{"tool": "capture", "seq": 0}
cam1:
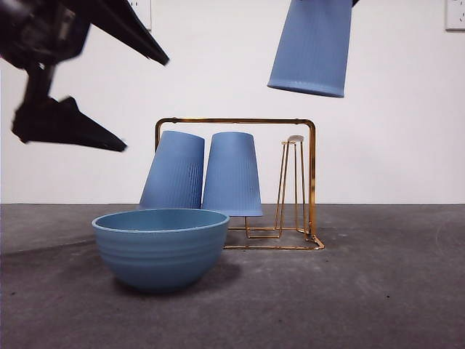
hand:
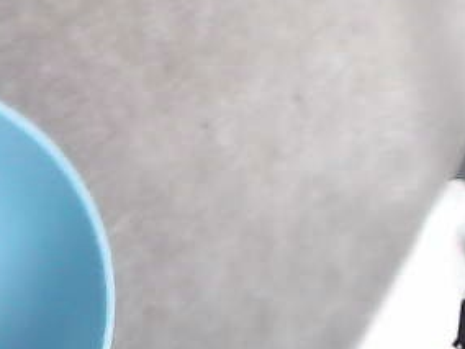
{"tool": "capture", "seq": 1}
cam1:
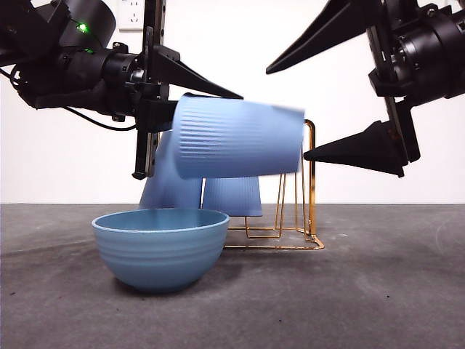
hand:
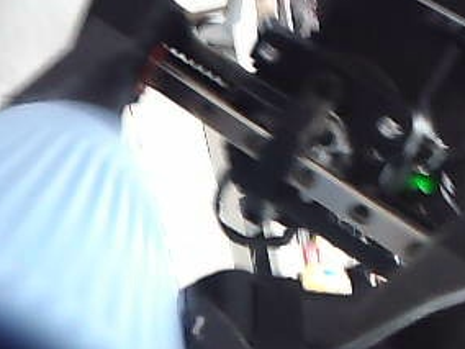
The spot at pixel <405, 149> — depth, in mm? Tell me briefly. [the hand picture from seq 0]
I'd estimate 526 mm.
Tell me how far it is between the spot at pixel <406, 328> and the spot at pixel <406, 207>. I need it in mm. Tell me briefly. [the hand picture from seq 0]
Around 83 mm.
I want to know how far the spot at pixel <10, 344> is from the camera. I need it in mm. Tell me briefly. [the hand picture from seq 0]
Close to 242 mm.
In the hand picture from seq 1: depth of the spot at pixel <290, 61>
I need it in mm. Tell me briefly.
It's about 266 mm away.
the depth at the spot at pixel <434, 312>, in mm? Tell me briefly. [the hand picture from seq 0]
Somewhere near 491 mm.
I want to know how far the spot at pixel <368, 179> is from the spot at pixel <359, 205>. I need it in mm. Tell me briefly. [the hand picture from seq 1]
Around 11 mm.
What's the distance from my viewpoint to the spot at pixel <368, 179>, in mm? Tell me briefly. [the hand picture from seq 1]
About 263 mm.
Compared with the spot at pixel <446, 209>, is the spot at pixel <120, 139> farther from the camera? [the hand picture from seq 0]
Nope.
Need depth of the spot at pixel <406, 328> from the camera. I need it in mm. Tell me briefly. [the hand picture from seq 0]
Close to 464 mm.
